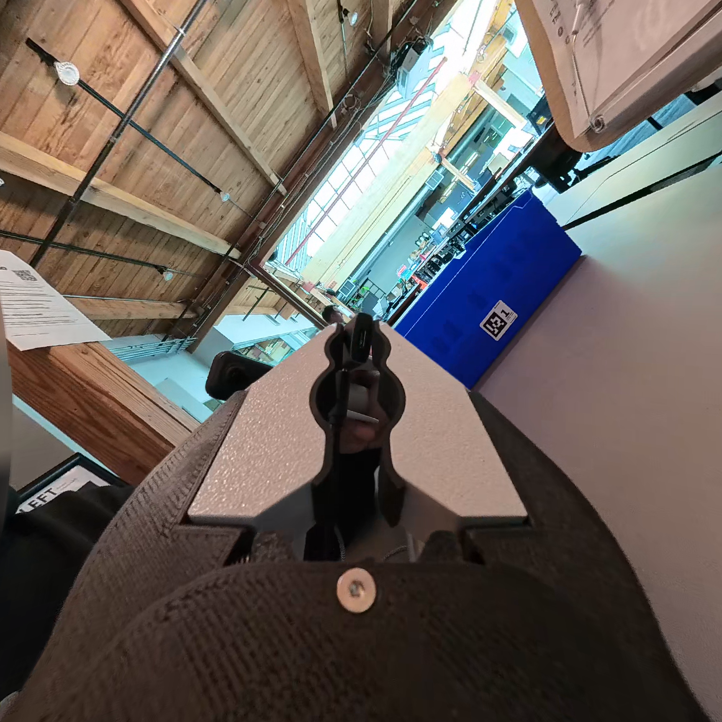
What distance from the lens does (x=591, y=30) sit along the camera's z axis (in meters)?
0.27

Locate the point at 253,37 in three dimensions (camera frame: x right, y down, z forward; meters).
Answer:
(-1.025, -3.083, 3.148)

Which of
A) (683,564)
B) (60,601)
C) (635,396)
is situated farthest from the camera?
(60,601)

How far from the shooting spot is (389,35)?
172.84 inches

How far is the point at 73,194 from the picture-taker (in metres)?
2.47

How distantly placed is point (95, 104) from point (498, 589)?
3667mm

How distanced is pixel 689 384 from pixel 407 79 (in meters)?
5.91

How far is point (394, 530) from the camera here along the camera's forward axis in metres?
0.32

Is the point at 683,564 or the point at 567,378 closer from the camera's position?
the point at 683,564

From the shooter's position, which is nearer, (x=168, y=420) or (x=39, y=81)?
(x=168, y=420)

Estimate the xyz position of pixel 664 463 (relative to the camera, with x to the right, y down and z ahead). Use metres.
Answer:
(0.138, 0.047, 0.156)

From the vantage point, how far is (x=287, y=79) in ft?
12.85

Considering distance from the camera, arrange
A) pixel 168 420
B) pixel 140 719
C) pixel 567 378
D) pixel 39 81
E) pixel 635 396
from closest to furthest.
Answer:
pixel 140 719
pixel 635 396
pixel 567 378
pixel 168 420
pixel 39 81

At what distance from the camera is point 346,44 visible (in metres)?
4.37

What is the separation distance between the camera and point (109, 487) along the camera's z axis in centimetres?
45.1

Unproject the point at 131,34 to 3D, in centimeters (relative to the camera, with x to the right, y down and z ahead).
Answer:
(-162.0, -230.4, 232.3)

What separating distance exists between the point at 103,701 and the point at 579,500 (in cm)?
7.9

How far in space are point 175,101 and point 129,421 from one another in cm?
339.0

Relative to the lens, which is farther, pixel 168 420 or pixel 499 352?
pixel 168 420

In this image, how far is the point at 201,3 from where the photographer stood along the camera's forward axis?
2.09 meters

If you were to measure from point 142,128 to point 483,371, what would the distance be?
147.39 inches

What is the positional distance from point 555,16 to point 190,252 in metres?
5.28

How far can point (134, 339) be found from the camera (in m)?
4.64
